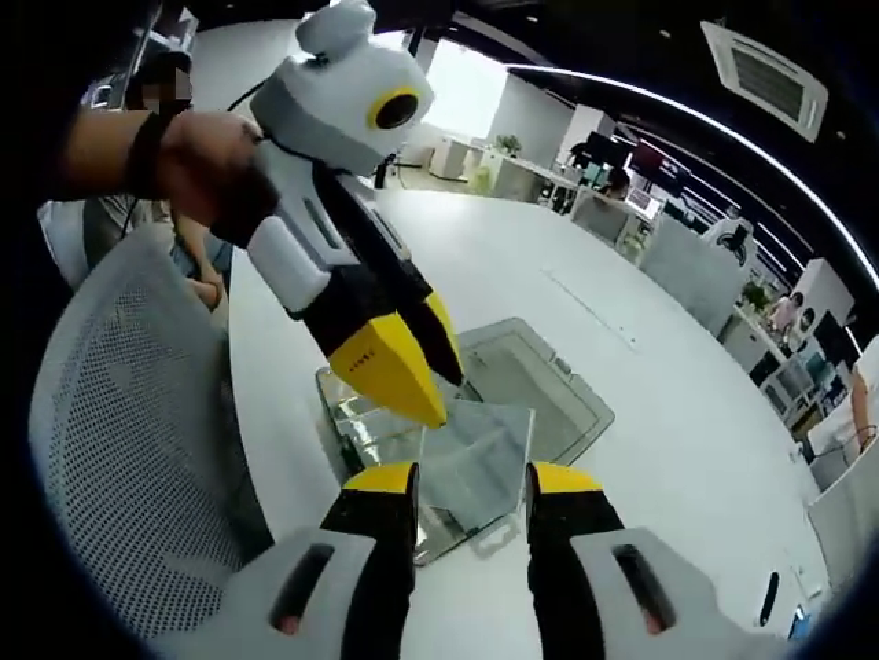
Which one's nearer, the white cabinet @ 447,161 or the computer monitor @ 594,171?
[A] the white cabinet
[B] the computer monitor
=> B
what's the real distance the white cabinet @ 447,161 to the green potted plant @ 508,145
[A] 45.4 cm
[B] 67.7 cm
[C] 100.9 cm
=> C
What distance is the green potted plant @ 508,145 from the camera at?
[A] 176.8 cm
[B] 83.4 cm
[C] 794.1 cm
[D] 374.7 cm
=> D
